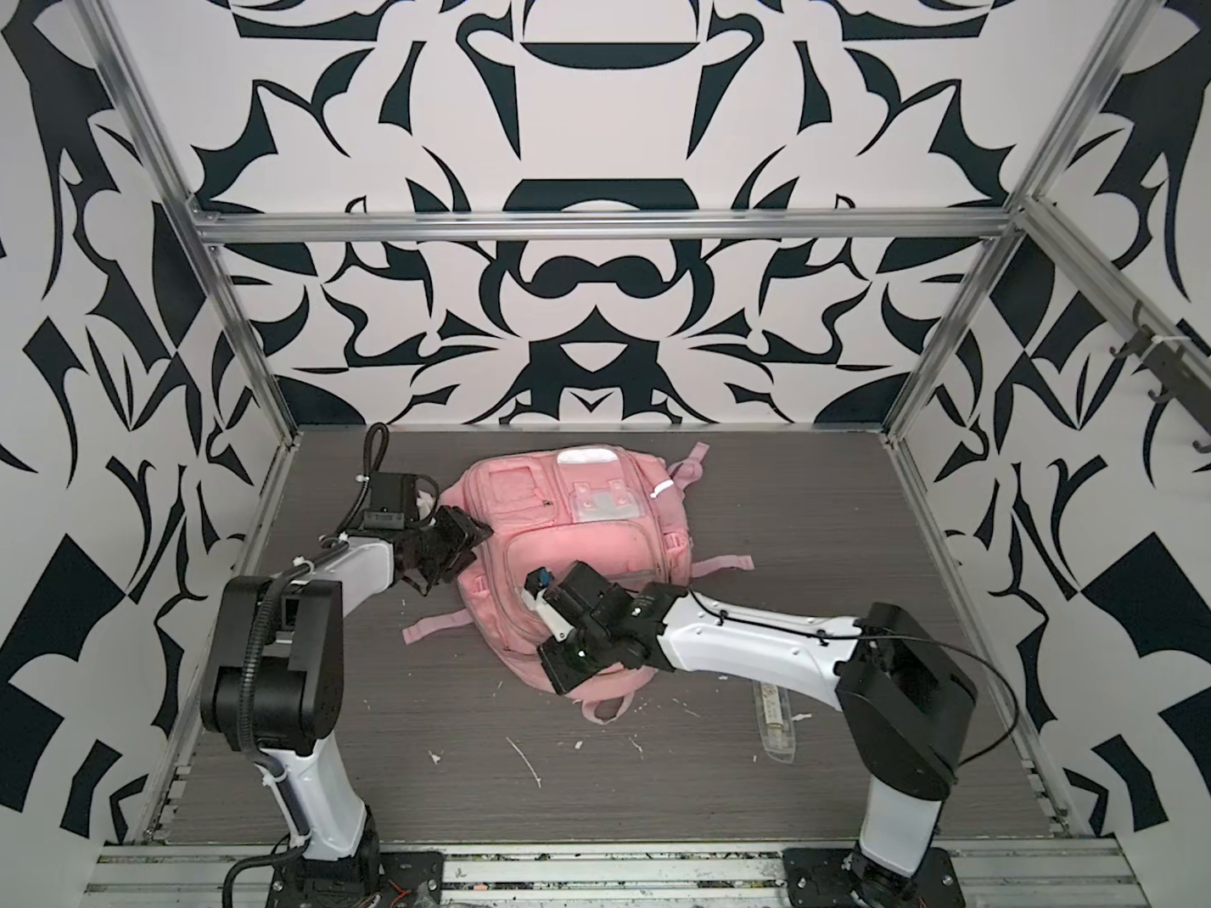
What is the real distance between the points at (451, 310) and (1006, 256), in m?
0.88
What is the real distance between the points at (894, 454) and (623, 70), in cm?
85.7
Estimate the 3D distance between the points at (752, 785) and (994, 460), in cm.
64.1
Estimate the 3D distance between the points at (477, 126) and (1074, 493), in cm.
93.5
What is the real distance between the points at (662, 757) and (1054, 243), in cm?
85.6
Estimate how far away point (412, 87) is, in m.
0.82
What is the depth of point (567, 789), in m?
0.83
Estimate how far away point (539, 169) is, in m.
0.91
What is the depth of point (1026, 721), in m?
0.94
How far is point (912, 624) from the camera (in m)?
0.51
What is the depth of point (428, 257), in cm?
101.9
